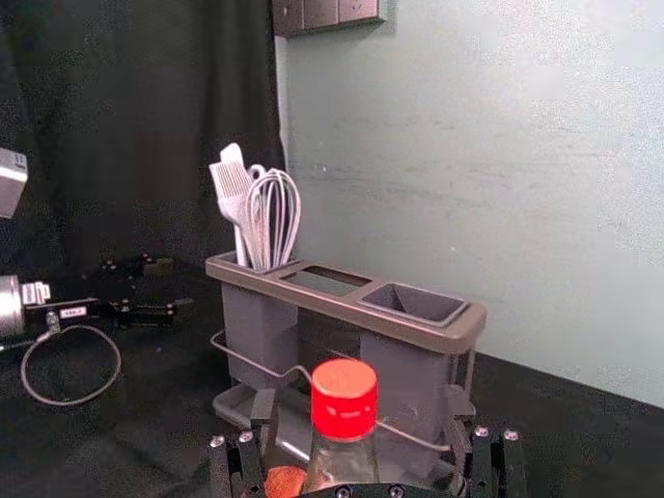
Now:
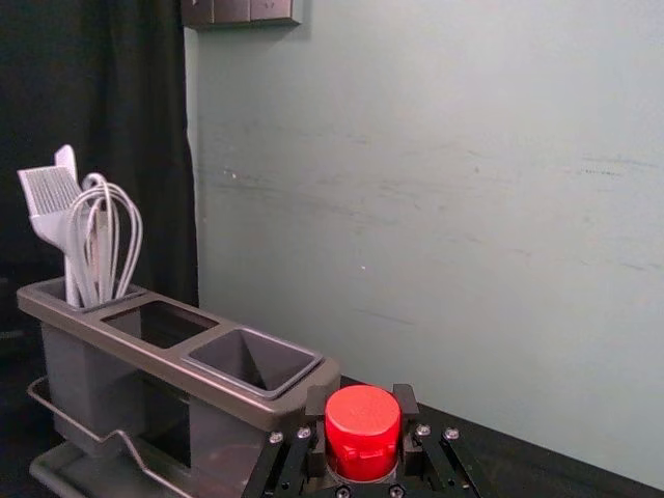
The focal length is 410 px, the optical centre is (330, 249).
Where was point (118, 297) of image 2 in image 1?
[283, 263]
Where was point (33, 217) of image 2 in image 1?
[220, 200]
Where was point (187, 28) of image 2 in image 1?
[277, 37]
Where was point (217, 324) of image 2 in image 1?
[371, 281]
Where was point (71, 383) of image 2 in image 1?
[247, 334]
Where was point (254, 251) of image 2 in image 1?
[345, 238]
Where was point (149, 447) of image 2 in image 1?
[299, 394]
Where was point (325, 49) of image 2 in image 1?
[410, 42]
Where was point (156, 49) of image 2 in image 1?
[252, 58]
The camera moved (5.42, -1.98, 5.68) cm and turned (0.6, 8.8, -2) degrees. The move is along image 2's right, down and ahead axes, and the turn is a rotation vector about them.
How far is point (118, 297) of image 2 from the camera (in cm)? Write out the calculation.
Same point in image 1: (283, 263)
Lens distortion: small
Without the rotation = (283, 263) rotated by (-0.6, -8.8, 2) degrees = (217, 265)
Disparity in x = 217 - 118 = 99 px
Pixels from centre = 217 - 330 = -113 px
Depth = (focal length · move right - pixels from centre · move ahead) / disparity = (410 · 5.42 - (-113) · 5.68) / 99 = (2222.2 - (-641.84)) / 99 = 2864.04 / 99 = 28.9 cm
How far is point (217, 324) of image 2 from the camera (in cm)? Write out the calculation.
Same point in image 1: (371, 281)
Lens distortion: small
Without the rotation = (371, 281) rotated by (-0.6, -8.8, 2) degrees = (307, 286)
Disparity in x = 307 - 217 = 90 px
Pixels from centre = 307 - 330 = -23 px
Depth = (focal length · move right - pixels from centre · move ahead) / disparity = (410 · 5.42 - (-23) · 5.68) / 90 = (2222.2 - (-130.64)) / 90 = 2352.84 / 90 = 26.1 cm
